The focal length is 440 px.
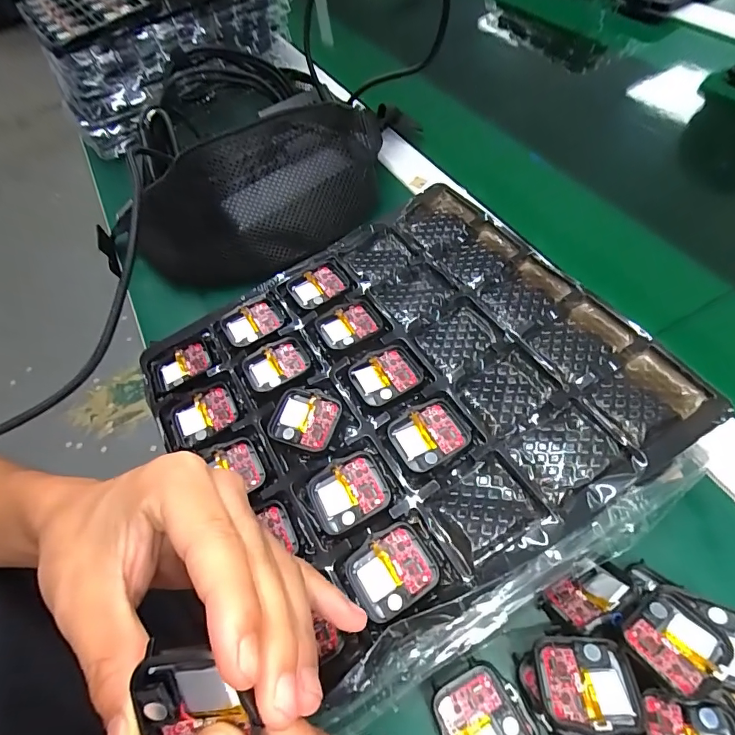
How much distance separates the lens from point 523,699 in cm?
22.0

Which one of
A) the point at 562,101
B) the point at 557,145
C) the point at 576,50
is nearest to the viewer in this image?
the point at 576,50

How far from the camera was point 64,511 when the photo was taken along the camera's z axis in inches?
7.61

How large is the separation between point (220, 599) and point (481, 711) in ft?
0.540

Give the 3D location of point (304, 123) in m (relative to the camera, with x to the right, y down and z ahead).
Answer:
(-0.053, -0.204, 0.367)

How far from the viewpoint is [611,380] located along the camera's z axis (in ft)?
0.854

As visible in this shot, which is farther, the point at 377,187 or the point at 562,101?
the point at 562,101

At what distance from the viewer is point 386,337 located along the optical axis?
11.65 inches

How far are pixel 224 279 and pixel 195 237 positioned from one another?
45mm

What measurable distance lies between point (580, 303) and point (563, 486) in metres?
0.123

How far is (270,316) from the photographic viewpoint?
0.324 metres

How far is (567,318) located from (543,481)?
110 millimetres

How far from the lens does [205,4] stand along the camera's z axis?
1.596 feet

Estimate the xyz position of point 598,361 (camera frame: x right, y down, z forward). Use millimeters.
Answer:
(141, -4, 268)

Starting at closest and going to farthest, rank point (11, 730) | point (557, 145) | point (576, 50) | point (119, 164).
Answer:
point (11, 730) < point (119, 164) < point (576, 50) < point (557, 145)

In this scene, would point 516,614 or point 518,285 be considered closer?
point 516,614

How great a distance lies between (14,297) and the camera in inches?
70.26

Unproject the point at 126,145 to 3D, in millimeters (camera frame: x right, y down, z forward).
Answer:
(-298, -276, 545)

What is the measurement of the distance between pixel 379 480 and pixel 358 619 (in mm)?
75

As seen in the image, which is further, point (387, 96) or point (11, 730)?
point (387, 96)

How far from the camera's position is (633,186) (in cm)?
93.7

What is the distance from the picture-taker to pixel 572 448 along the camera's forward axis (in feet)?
0.792

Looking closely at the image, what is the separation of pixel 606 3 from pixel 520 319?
0.641m
